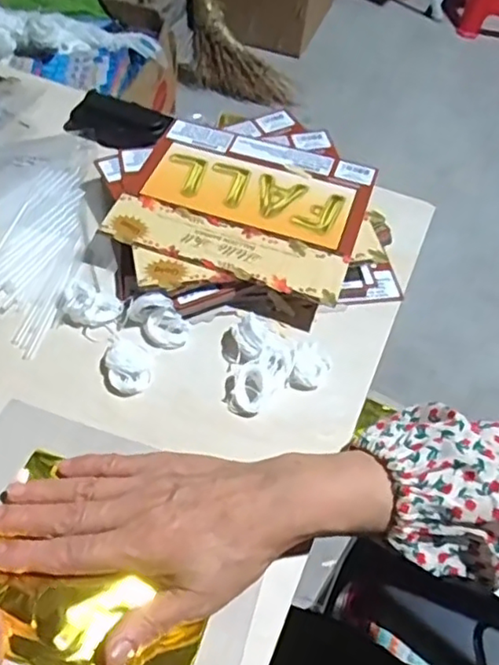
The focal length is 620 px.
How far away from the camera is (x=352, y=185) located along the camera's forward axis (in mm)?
529

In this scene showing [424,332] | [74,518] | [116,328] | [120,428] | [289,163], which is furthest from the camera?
[424,332]

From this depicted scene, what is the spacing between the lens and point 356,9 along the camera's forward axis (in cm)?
218.2

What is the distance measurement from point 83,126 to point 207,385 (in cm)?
29.6

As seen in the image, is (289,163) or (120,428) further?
(289,163)

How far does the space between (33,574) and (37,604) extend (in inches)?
0.60

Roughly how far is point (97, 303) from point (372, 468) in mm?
230

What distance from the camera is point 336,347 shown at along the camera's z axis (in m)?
0.465

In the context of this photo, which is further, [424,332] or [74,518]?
[424,332]

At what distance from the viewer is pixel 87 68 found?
44.68 inches

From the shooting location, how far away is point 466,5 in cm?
217.6

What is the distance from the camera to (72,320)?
0.452 metres

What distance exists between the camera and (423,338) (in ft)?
4.976

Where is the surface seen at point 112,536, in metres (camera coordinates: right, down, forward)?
(-0.074, 0.110, 0.336)

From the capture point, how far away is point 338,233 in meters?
0.487

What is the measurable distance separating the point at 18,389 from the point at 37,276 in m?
0.100

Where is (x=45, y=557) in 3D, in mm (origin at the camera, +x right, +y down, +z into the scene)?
(-109, 119, 329)

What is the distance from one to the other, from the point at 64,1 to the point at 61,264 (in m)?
1.056

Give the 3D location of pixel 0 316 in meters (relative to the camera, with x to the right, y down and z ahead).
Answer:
(-0.188, -0.012, 0.458)

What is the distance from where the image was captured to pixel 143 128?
56.7 centimetres

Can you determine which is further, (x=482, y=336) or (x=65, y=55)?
(x=482, y=336)

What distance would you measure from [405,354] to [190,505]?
3.994 ft

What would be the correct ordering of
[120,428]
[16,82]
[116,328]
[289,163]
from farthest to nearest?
[16,82] > [289,163] > [116,328] > [120,428]
